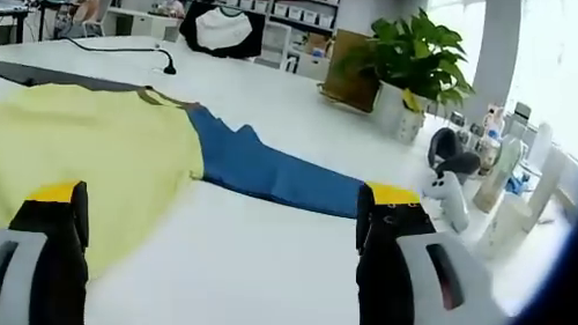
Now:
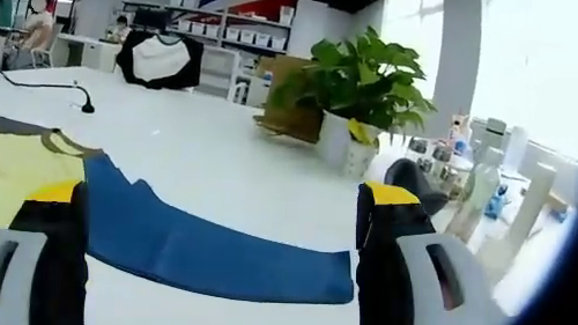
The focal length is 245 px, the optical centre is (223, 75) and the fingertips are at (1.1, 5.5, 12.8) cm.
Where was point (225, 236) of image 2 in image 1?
[325, 174]
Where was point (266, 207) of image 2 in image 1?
[342, 155]
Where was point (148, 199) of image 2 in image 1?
[255, 141]
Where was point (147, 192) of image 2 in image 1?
[253, 136]
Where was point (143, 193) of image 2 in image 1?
[250, 136]
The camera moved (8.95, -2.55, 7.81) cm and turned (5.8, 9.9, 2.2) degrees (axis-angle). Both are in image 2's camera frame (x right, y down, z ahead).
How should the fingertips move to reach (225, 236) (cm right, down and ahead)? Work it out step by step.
In image 1: (325, 174)
Lens distortion: too large to triangulate
Depth: about 25.6 cm
Right of the camera: about 0.4 cm
Down from the camera: about 20.1 cm
Offset = (right, down, depth) - fingertips = (0.4, 20.1, 25.6) - (1.1, 5.5, 12.8) = (-0.7, 14.6, 12.8) cm
Between the fingers? no
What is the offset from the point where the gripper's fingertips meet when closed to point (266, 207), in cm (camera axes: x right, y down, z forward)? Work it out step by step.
In image 1: (342, 155)
Lens distortion: too large to triangulate
Depth: about 33.8 cm
Right of the camera: about 6.8 cm
Down from the camera: about 20.7 cm
Offset = (right, down, depth) - fingertips = (6.8, 20.7, 33.8) - (1.1, 5.5, 12.8) = (5.7, 15.2, 21.0) cm
Between the fingers? no
